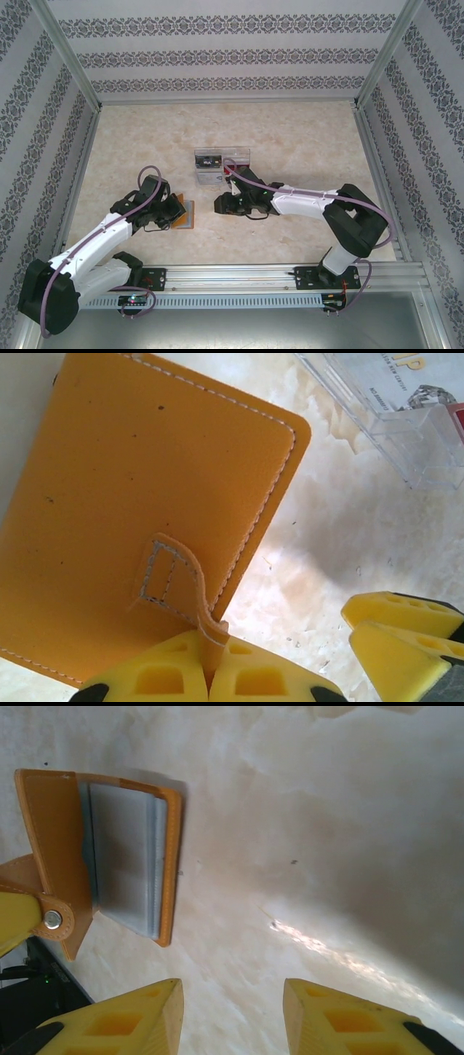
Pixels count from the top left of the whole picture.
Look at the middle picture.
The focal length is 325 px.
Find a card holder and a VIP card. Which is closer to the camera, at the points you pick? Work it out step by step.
Card holder: at (138, 497), depth ~ 8.8 cm
VIP card: at (377, 364), depth ~ 17.0 cm
Comparison: 8.8 < 17.0
Closer: card holder
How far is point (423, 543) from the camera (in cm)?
33.2
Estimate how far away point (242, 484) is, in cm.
8.4
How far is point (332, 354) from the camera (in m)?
0.17
